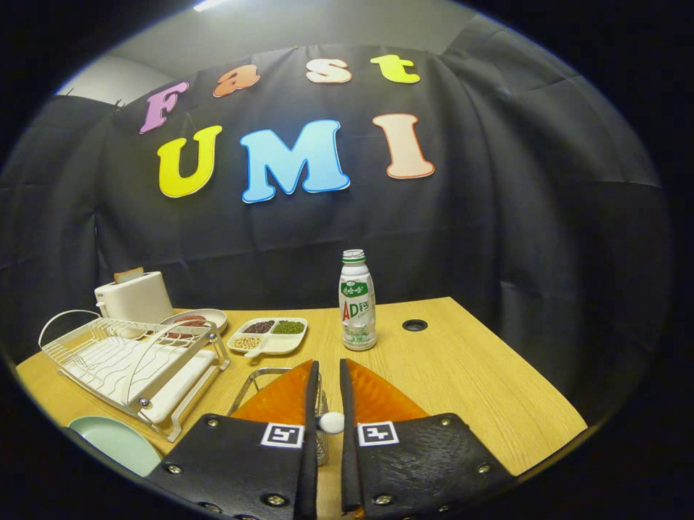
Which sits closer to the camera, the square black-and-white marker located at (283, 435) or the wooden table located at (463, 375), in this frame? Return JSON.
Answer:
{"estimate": "square black-and-white marker"}
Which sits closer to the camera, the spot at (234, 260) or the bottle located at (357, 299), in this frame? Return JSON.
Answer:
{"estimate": "bottle located at (357, 299)"}
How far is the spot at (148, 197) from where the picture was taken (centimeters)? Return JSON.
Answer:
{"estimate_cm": 65.6}
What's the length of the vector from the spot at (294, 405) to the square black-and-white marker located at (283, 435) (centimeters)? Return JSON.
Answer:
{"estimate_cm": 2.6}
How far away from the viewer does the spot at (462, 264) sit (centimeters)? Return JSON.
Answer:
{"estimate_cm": 73.8}
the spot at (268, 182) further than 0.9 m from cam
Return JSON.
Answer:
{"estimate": false}
